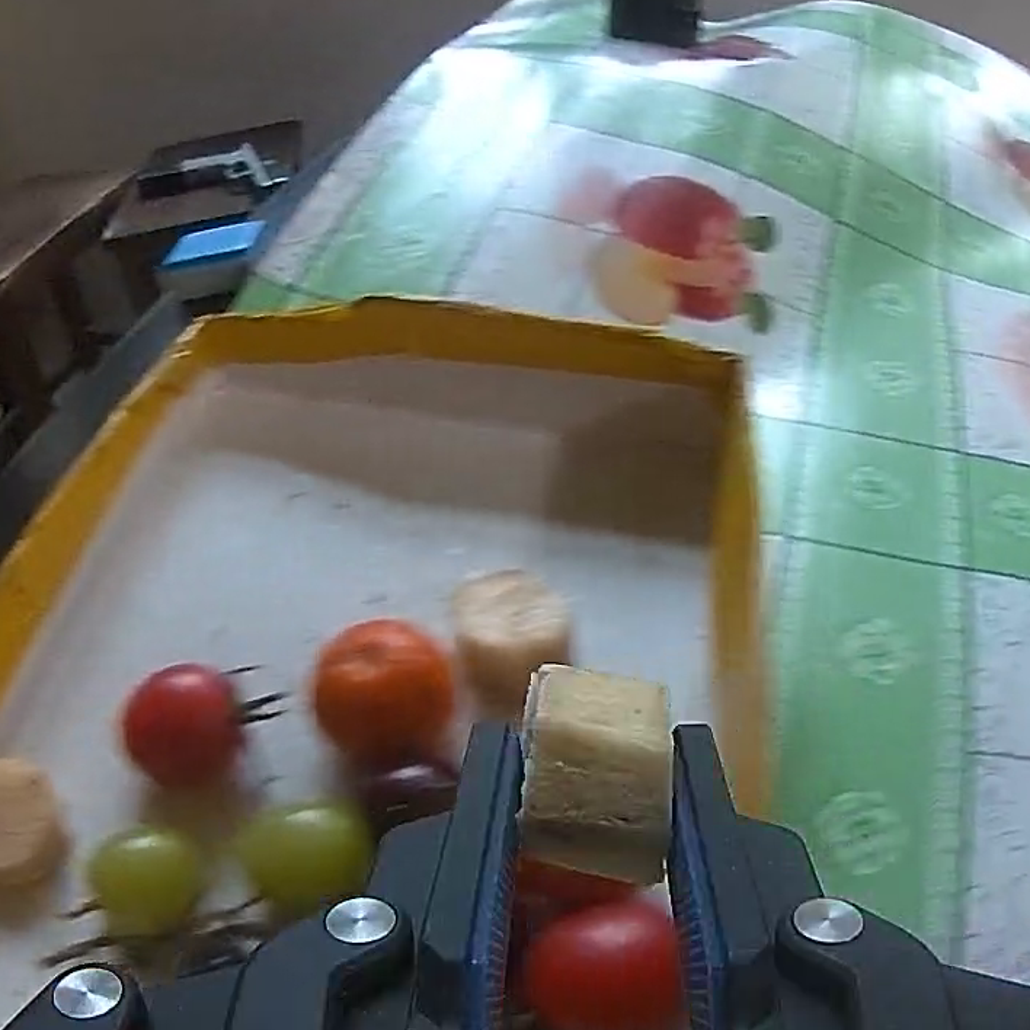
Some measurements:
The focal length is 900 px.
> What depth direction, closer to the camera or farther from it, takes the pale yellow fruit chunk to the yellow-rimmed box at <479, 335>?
Farther
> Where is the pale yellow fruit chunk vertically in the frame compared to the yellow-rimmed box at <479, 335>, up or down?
Down
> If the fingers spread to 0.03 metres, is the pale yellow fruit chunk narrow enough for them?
Yes
